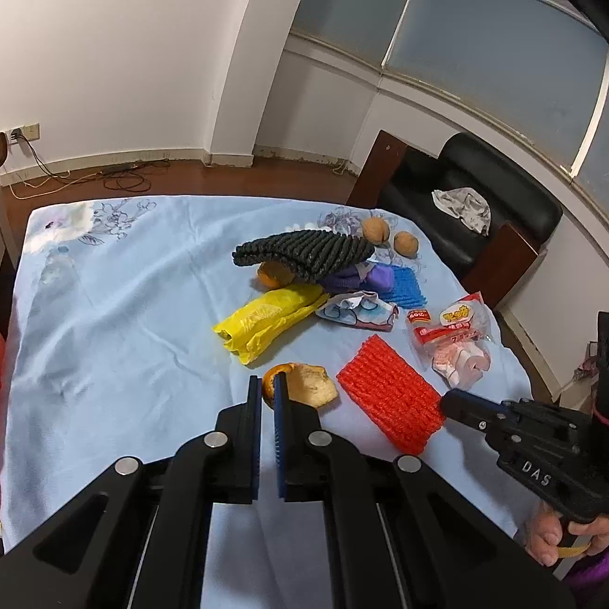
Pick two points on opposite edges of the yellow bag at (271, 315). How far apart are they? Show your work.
Actual size ≈ 3.2 cm
Endpoints: (257, 297), (284, 332)
Size in the image = √((284 − 257)² + (332 − 297)²) = 44 px
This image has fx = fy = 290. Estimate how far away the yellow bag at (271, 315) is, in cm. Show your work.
Distance = focal length × actual size ÷ size in the image = 290 × 3.2 ÷ 44 = 21.1 cm
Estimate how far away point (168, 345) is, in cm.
18.5
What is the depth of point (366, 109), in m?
1.818
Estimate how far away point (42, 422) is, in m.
0.118
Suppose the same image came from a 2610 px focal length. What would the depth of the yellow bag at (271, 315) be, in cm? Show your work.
Distance = focal length × actual size ÷ size in the image = 2610 × 3.2 ÷ 44 = 189.8 cm
